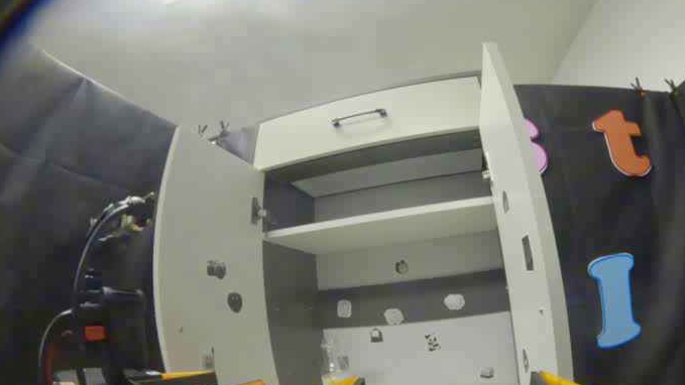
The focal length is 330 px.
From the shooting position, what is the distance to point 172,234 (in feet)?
1.425

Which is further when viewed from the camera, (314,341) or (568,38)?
(568,38)

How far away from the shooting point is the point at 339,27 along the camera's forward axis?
2.074 m

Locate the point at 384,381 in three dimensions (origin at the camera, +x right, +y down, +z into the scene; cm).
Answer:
(8.0, 55.9, 71.3)

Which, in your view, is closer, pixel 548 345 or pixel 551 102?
pixel 548 345

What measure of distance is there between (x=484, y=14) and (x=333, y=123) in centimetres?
198.1

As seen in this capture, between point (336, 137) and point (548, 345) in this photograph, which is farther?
point (336, 137)

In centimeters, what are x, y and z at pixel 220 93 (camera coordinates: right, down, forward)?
(-113.8, -101.2, 263.3)

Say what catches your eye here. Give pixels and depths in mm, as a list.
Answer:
- bottle [331, 361]: 765 mm

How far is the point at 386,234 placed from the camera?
28.74 inches

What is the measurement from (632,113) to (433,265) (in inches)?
37.86

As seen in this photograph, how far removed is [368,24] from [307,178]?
1.832 m

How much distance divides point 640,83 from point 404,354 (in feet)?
4.882

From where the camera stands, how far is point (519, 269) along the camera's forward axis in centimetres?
34.3

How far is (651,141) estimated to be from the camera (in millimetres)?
715

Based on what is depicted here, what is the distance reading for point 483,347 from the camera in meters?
0.657

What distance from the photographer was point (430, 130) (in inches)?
23.84

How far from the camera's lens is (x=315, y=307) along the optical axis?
2.634 feet
